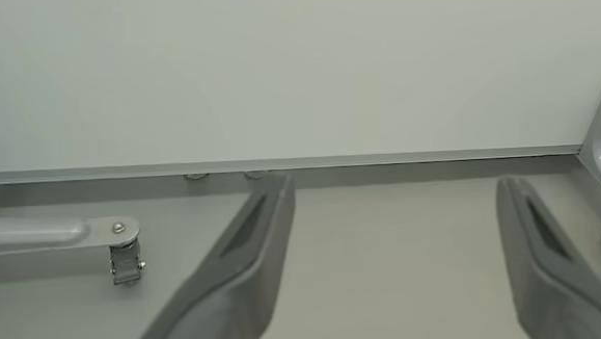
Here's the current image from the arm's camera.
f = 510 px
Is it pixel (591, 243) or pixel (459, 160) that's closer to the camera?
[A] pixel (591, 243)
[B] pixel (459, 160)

[A] pixel (591, 243)

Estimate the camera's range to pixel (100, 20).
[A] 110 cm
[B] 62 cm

[B] 62 cm

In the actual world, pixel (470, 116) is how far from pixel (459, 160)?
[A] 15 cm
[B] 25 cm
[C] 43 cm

[A] 15 cm

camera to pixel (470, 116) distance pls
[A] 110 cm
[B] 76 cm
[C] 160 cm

[B] 76 cm

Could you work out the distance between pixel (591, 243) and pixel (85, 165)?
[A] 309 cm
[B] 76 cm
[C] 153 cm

[B] 76 cm

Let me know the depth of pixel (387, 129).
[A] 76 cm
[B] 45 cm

[A] 76 cm

